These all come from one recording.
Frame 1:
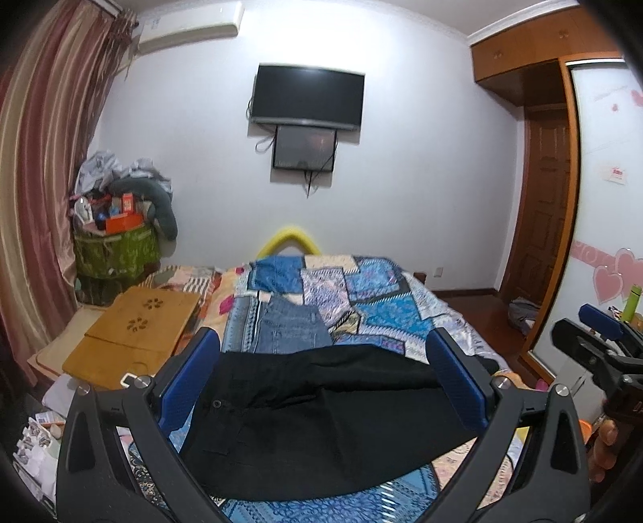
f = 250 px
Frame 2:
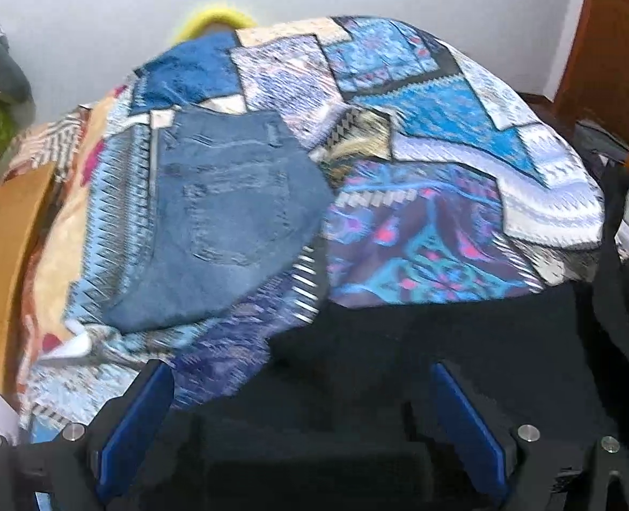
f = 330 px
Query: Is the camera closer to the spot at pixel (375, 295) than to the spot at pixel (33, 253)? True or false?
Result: True.
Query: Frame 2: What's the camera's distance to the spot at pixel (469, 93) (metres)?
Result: 0.48 metres.
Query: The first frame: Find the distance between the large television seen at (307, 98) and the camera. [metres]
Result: 1.37 metres.
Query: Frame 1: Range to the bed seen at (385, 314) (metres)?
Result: 0.69 metres.
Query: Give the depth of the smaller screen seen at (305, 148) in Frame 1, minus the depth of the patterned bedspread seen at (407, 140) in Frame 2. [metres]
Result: 1.17 metres.
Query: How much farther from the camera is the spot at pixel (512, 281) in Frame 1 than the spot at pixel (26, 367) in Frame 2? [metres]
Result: 1.64 metres.
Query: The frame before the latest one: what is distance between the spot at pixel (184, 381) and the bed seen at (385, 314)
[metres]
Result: 0.66 metres.
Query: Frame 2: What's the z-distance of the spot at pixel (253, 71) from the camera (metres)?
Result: 0.51 metres.
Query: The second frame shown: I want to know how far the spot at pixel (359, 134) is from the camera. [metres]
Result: 0.36 metres.
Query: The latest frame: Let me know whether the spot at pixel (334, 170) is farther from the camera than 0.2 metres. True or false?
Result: True.
